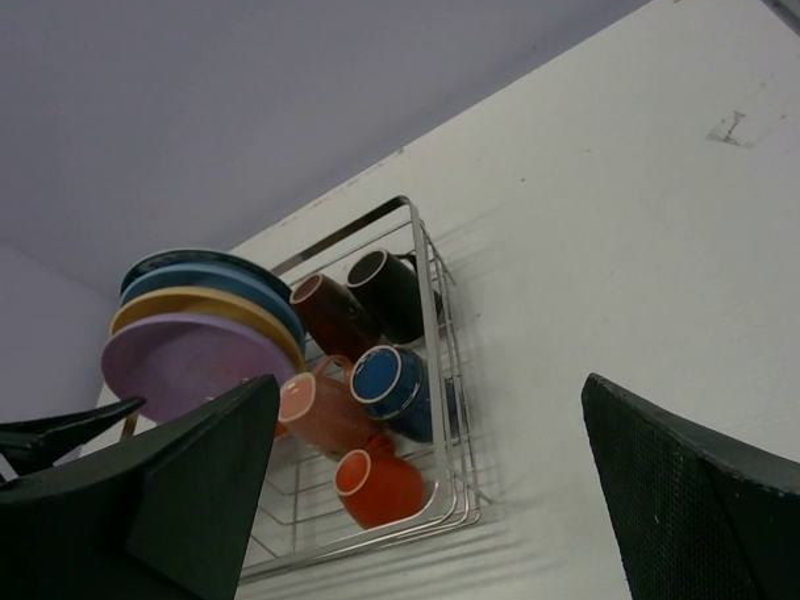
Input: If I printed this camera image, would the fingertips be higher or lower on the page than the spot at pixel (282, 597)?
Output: Higher.
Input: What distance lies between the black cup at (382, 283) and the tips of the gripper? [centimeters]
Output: 32.6 cm.
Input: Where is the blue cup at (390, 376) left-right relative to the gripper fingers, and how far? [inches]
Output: 1.2 in left.
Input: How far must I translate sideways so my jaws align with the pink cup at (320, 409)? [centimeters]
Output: 9.0 cm left.
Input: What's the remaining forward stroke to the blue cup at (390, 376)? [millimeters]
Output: 136 mm.
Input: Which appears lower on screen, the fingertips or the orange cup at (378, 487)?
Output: The orange cup at (378, 487).
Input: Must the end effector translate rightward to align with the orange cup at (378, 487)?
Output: No.
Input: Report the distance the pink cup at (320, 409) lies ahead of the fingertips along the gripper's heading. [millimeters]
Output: 128 mm.
